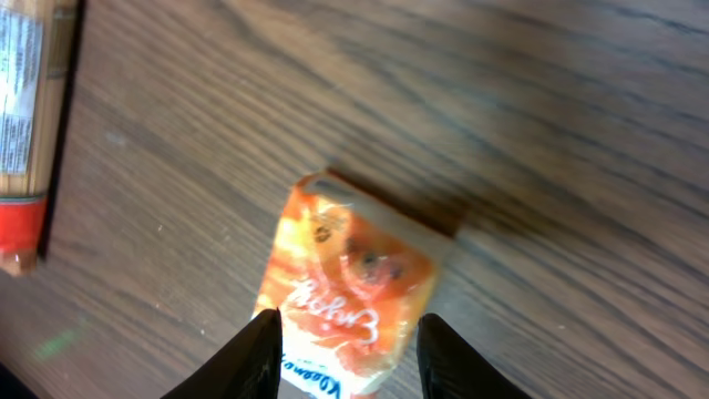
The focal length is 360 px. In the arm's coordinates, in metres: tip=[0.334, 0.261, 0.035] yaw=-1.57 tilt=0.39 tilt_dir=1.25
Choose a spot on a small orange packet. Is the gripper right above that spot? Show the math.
Small orange packet: pixel (350, 277)
Spot straight below the gripper: (372, 294)
Error right in the picture: about -0.008 m
Error up in the picture: about 0.005 m
Picture right, in the arm's axes = (cos(yaw), sin(yaw)) = (cos(-1.57), sin(-1.57)) = (0.001, -1.000)
Picture up, in the arm's axes = (-sin(yaw), cos(yaw)) = (1.000, 0.001)
Move = error right * picture right + error up * picture up = -0.008 * (0.001, -1.000) + 0.005 * (1.000, 0.001) = (0.005, 0.008) m
Goal = tip + move = (0.334, 0.261) + (0.005, 0.008) = (0.339, 0.269) m
Distance to move = sqrt(0.005^2 + 0.008^2) = 0.009 m
Lined up (within 0.02 m)? 0.009 < 0.02, so yes
